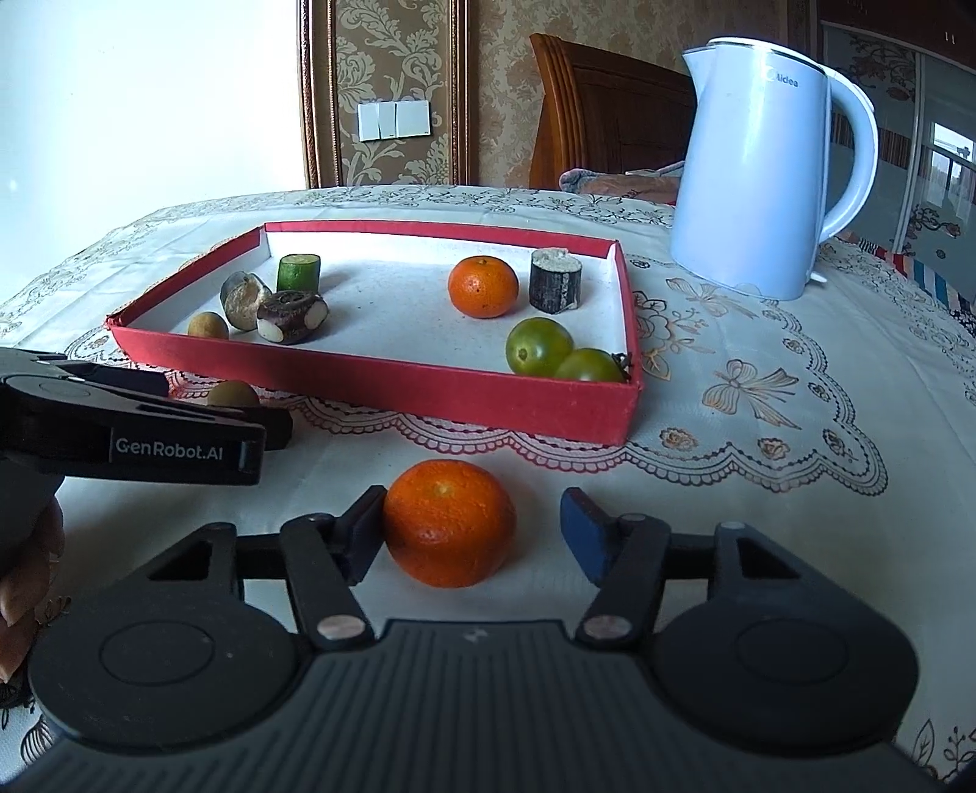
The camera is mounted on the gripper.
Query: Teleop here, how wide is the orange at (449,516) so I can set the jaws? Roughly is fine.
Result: Somewhere near 4cm.
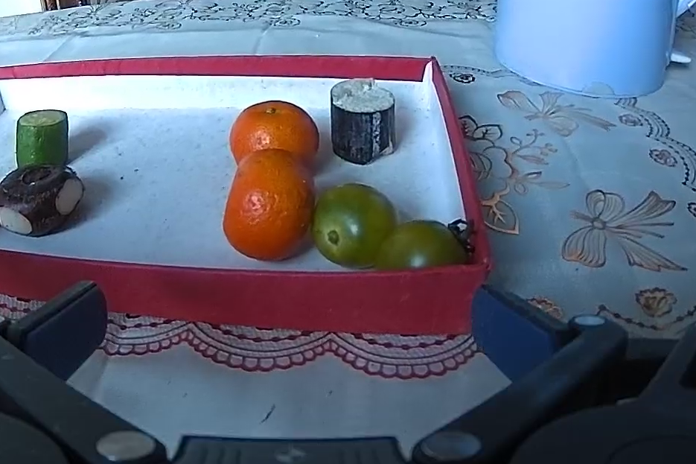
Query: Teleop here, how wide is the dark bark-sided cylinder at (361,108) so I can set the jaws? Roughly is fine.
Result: Somewhere near 3cm.
